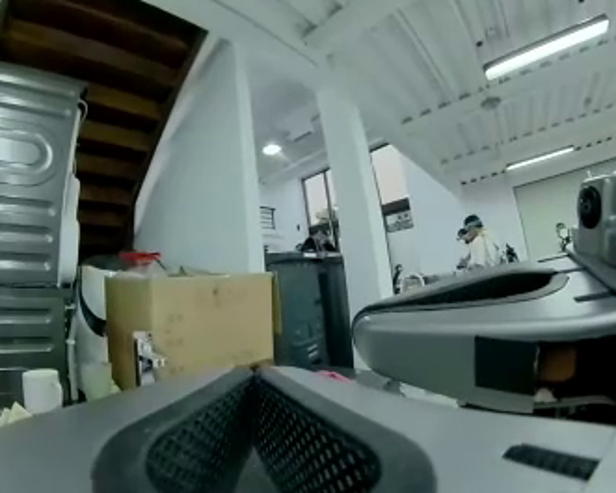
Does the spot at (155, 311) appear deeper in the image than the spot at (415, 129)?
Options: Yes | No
No
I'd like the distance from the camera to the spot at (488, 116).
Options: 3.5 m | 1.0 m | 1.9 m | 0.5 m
3.5 m
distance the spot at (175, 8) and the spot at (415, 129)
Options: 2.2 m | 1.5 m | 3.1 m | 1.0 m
3.1 m
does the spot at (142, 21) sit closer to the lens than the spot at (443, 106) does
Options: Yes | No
Yes
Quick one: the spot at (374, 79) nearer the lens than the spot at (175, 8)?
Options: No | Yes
No
